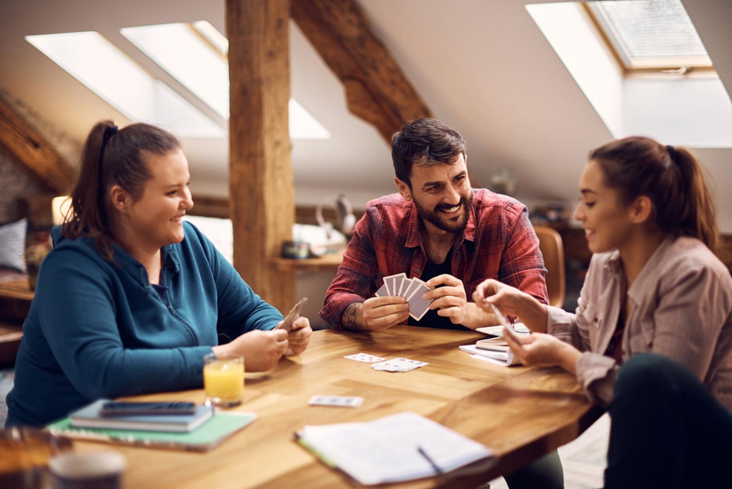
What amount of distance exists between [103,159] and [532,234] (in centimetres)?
138

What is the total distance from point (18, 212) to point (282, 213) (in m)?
5.22

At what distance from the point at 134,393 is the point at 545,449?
861mm

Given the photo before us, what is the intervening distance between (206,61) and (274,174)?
113 inches

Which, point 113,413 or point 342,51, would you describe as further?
point 342,51

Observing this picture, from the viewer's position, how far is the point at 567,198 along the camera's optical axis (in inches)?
239

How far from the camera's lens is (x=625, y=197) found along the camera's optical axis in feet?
5.38

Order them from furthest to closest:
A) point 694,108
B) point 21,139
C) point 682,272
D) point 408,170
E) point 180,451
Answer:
1. point 21,139
2. point 694,108
3. point 408,170
4. point 682,272
5. point 180,451

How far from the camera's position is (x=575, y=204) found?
605 cm

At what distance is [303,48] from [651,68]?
254cm

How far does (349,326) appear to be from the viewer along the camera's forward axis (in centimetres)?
230

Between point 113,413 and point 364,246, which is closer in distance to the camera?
point 113,413

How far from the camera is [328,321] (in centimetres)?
241

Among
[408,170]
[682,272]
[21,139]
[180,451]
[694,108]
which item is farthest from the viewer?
[21,139]

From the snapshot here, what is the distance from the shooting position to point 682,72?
15.9 ft

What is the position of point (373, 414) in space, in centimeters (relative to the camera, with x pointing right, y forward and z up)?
(2, 151, -35)

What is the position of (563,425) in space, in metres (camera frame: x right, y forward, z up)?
(0.39, 1.48, -0.36)

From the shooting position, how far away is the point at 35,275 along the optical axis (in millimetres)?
5113

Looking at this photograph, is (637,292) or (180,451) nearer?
(180,451)

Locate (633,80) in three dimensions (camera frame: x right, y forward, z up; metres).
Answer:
(1.86, 5.18, 1.14)

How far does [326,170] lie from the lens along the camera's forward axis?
23.7 ft

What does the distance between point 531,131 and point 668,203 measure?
3938 millimetres

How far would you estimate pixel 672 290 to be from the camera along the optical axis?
1566 mm
